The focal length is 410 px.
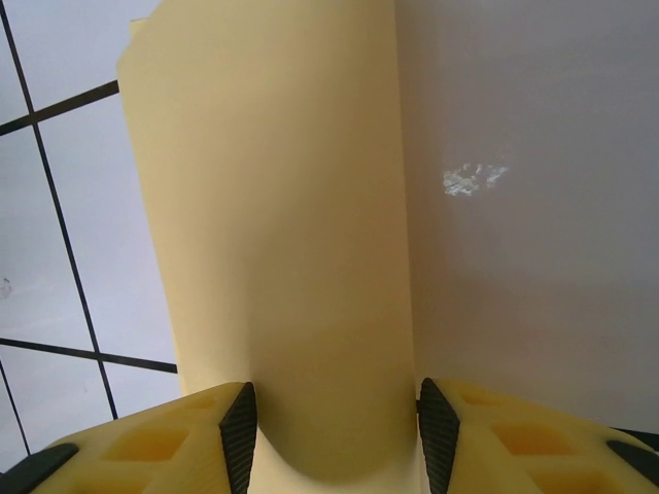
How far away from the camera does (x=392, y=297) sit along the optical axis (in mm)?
89

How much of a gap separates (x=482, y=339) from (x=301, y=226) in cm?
4.9

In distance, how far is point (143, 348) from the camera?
0.158 m

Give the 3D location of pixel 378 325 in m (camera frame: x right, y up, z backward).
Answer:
(0.011, -0.016, -0.089)

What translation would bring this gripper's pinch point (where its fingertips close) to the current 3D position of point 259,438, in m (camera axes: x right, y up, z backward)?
(-0.019, -0.013, -0.008)

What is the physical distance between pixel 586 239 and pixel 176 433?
8.4cm

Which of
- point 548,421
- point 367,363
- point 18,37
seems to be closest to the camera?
point 548,421

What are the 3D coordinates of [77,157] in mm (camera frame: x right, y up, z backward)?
(-93, 35, -149)

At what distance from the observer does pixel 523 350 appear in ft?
0.296

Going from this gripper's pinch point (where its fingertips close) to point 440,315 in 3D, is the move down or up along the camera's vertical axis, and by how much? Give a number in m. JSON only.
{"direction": "up", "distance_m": 0.019}

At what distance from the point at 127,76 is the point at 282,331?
9.3 cm

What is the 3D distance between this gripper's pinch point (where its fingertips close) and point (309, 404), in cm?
0.7

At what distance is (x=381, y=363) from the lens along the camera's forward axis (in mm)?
91

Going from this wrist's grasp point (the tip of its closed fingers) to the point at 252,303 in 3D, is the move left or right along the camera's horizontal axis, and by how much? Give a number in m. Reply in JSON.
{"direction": "left", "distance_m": 0.022}

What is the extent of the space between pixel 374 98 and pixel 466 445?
0.218 ft

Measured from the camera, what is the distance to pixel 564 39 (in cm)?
7.3

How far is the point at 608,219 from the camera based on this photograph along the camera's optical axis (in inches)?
3.04

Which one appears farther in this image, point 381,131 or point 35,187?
point 35,187

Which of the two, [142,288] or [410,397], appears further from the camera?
[142,288]

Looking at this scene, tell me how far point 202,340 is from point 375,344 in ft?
0.209

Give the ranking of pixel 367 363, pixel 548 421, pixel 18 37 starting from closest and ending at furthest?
pixel 548 421 → pixel 367 363 → pixel 18 37

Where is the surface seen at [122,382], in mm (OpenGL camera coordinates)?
(-88, -56, -172)

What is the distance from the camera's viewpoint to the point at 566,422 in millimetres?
68

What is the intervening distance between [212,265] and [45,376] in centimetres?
15.4

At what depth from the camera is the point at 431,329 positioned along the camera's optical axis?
0.326 ft

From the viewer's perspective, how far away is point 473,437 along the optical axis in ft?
0.212
